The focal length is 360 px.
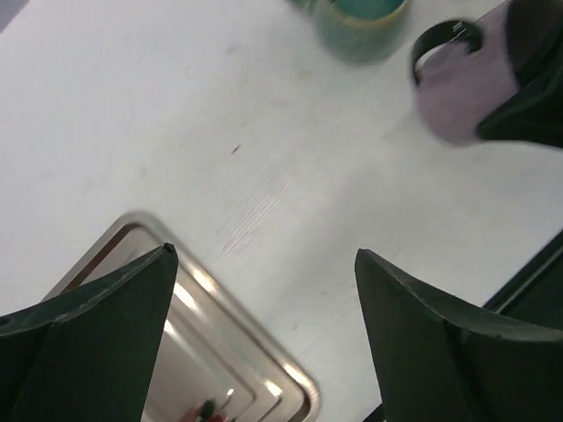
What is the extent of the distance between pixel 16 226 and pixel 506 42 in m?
0.567

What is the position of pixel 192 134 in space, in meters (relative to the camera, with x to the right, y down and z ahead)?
(-0.113, -0.097, 0.456)

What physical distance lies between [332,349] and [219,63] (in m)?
0.383

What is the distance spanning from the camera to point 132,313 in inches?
4.19

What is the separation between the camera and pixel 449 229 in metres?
0.426

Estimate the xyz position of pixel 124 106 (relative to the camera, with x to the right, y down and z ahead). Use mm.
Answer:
(-204, -137, 464)

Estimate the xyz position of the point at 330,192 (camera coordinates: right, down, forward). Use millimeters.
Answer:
(59, -23, 439)

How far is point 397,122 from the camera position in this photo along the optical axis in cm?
43.4

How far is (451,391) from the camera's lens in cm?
6.7

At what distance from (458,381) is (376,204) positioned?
15.01 inches

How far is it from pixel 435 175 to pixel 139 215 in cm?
36.8

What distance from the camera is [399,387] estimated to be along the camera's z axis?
0.095m

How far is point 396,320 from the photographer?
9.7 cm

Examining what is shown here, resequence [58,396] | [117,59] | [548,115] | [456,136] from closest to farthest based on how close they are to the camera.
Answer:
[58,396], [548,115], [456,136], [117,59]

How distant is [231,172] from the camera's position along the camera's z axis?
450 mm

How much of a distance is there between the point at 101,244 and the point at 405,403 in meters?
0.447

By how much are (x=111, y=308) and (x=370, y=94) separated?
413 millimetres

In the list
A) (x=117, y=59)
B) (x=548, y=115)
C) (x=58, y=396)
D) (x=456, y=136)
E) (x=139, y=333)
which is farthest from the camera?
(x=117, y=59)

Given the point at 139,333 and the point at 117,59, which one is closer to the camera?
the point at 139,333

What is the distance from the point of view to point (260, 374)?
1.445ft

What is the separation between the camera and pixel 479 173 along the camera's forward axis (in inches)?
16.72

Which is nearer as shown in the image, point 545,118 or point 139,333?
point 139,333

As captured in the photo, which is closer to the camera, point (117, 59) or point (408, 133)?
point (408, 133)
